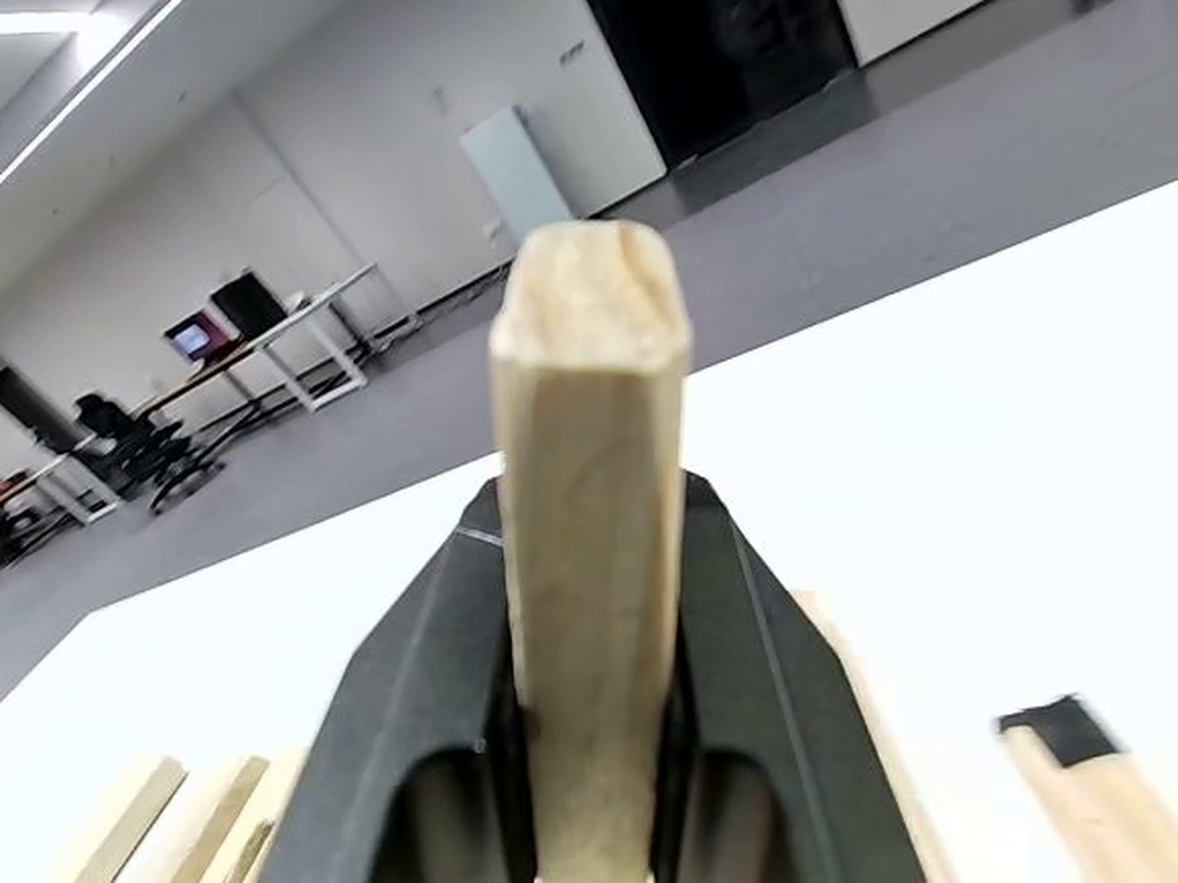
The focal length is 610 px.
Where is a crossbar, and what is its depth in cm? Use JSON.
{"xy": [587, 520], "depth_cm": 5.3}
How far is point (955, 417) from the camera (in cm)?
28.4
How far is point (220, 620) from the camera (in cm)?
53.6
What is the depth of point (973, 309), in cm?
34.6
